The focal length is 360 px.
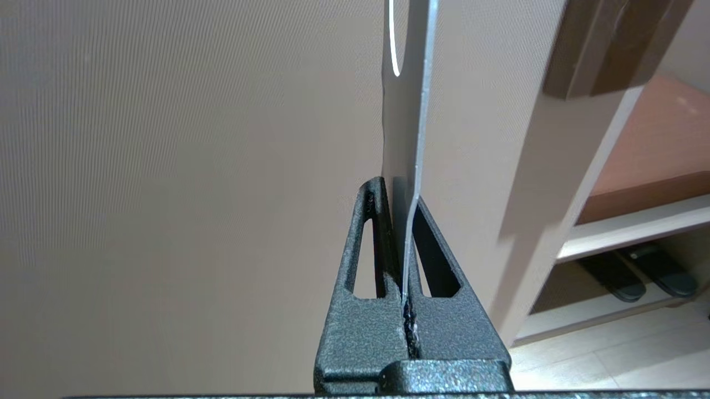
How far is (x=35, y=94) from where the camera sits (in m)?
0.182

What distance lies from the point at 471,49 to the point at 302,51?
0.107 metres

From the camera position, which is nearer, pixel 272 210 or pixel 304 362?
pixel 272 210

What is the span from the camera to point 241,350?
1.331 ft

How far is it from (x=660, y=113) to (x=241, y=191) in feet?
3.042

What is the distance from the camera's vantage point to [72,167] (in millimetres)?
213

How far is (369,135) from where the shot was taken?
252mm

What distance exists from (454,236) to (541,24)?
0.202m

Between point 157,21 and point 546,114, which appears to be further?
point 546,114

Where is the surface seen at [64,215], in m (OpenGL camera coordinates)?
(-0.193, -0.006, -0.233)

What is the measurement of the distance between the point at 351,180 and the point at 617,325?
1067 mm

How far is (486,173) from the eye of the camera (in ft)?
1.020

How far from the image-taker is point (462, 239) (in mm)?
373

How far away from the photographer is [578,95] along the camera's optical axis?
250 millimetres

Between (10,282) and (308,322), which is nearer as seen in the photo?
(10,282)

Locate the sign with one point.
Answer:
(407, 111)

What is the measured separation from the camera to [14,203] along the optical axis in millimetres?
218

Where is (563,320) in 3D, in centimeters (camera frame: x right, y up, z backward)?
(54.3, -30.1, -94.3)
